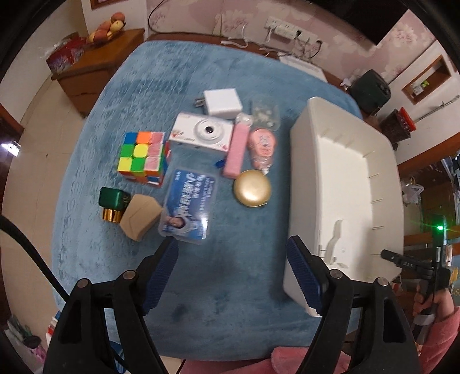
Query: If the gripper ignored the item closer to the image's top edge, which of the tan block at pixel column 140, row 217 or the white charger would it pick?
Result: the tan block
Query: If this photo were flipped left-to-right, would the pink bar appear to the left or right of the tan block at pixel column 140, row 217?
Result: left
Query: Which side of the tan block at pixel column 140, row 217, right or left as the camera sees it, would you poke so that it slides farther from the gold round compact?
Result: right
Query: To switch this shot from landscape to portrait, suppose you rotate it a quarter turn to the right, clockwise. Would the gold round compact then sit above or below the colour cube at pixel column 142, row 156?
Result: below
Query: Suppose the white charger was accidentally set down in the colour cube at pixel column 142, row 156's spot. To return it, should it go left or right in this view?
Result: right
